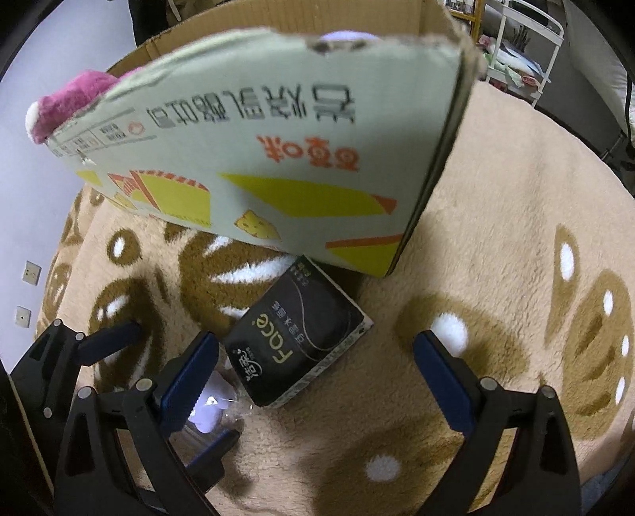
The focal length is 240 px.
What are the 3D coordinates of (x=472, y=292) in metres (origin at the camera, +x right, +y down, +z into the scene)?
(0.091, 0.017, 0.122)

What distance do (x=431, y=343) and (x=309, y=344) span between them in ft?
0.173

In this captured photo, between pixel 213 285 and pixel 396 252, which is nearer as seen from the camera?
pixel 396 252

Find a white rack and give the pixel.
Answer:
(516,52)

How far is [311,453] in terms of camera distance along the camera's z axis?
0.106 metres

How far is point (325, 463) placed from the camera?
0.103m

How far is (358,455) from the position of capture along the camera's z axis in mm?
103

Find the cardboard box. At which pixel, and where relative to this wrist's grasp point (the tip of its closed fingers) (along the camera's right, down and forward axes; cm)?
[258,158], offset (-1.7, -6.5, -6.9)

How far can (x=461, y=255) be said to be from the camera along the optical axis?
0.129m

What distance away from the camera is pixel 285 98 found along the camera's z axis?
39 mm

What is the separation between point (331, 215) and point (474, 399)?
0.078 meters

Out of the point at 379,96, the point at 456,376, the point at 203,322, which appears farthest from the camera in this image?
the point at 203,322

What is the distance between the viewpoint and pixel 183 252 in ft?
0.497

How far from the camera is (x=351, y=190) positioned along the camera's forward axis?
0.209 feet

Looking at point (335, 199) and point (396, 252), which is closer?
point (335, 199)

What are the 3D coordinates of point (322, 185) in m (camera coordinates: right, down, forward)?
(0.002, -0.021, 0.065)

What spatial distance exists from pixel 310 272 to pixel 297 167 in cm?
5.9

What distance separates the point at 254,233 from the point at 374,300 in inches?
2.80

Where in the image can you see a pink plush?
(75, 99)

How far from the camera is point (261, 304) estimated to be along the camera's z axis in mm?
115
